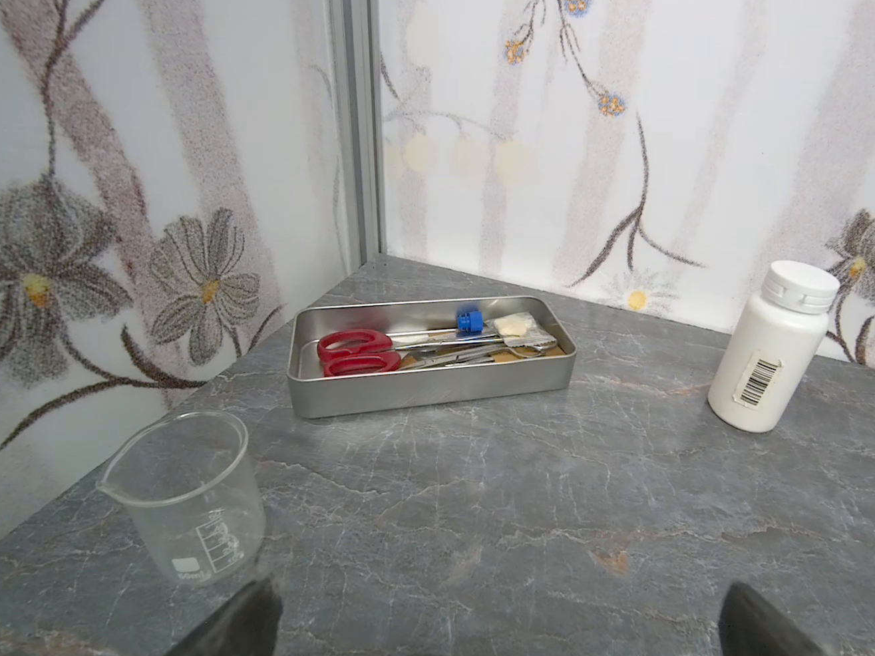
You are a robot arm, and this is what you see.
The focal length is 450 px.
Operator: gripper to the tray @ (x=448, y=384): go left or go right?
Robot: The tray @ (x=448, y=384)? left.
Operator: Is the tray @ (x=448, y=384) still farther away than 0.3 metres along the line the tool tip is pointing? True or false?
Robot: False
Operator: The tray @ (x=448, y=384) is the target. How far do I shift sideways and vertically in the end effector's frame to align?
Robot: Move the gripper 0.029 metres left and 0.074 metres down.
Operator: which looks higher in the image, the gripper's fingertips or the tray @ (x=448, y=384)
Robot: In the image, the tray @ (x=448, y=384) appears higher than the gripper's fingertips.
